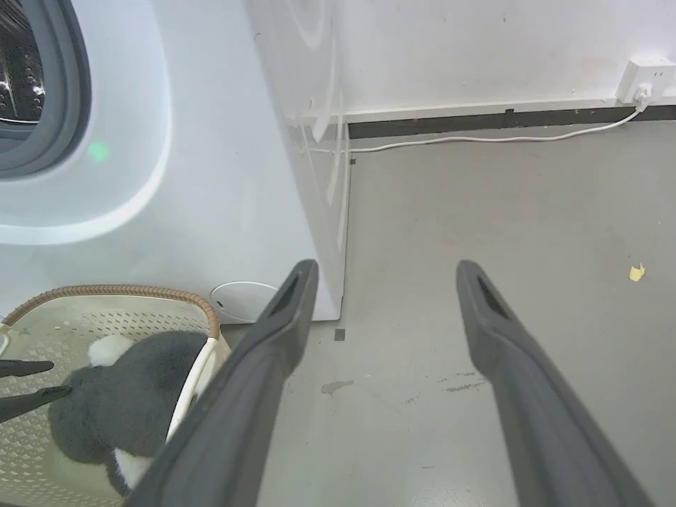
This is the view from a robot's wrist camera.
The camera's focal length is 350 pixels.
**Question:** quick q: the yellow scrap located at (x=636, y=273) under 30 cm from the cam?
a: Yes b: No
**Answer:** b

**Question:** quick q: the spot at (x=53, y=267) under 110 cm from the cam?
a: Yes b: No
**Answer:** a

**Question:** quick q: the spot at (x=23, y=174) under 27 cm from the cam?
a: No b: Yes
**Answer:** a

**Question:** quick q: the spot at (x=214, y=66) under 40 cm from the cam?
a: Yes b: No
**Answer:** a

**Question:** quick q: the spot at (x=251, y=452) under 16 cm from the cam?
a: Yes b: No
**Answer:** a

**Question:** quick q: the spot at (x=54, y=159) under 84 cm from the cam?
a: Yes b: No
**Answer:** a

